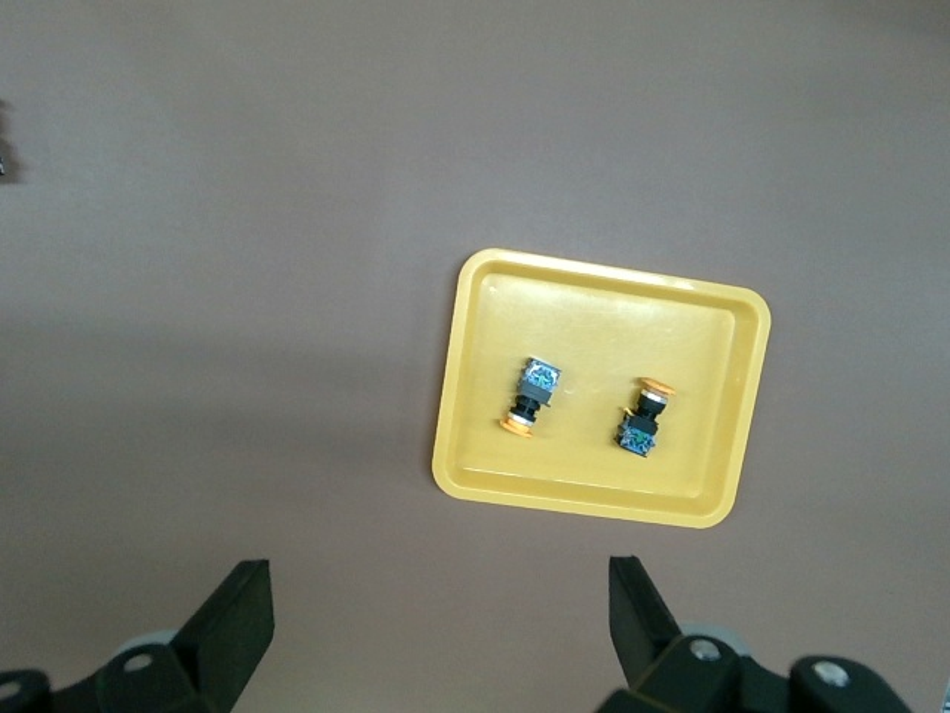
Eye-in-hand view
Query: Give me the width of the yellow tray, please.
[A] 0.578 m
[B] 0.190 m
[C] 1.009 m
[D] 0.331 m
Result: [D]
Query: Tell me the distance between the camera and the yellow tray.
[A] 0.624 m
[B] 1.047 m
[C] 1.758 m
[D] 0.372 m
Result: [A]
